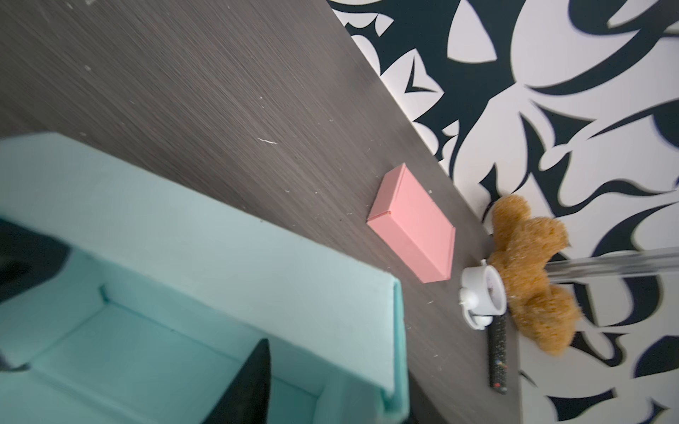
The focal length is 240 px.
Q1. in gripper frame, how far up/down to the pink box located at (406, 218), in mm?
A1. down by 64 mm

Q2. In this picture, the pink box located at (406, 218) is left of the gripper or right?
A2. right

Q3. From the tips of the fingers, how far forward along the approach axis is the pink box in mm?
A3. 230 mm

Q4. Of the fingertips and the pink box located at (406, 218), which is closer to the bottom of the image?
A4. the fingertips

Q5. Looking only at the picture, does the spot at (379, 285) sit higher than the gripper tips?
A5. yes

